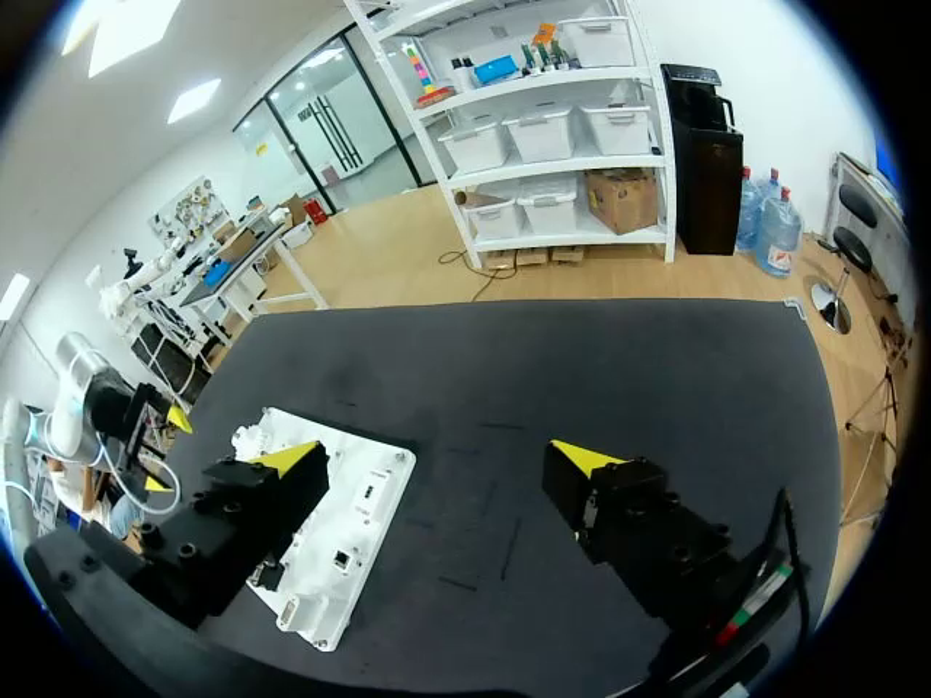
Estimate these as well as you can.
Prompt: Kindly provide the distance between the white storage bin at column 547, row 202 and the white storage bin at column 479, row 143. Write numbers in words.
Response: four hundred thirty millimetres

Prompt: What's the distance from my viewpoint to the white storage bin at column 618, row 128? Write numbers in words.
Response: eight hundred seventy-five millimetres

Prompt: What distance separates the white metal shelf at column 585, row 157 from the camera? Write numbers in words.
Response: one thousand forty-nine millimetres

